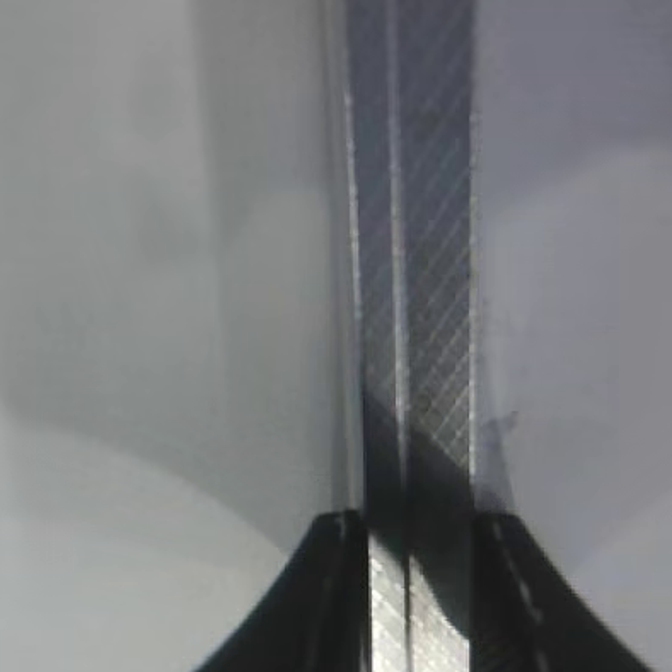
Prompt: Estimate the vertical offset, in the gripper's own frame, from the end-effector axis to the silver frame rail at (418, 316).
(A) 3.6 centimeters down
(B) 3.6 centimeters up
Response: B

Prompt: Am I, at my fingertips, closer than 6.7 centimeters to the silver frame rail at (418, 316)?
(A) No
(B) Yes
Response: B

